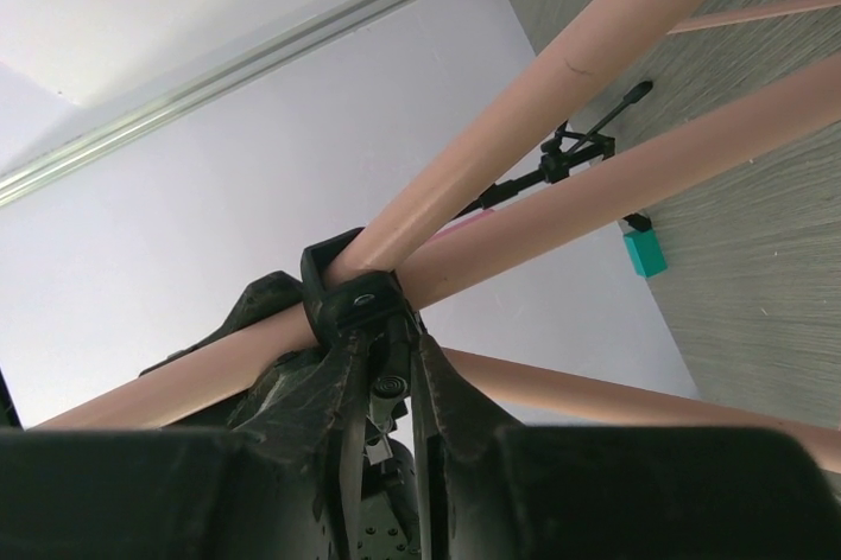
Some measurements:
Say how far the tool tip is from the black collar @ x=358, y=299. Reply in plain English. 1.8 cm.
Left or right: where is the legs @ x=639, y=169 relative to the jaws? Reply in plain English. It's right for the legs @ x=639, y=169.
Going 8 cm along the direction the fingers point: short of the legs @ x=639, y=169 still? Return a boolean. false
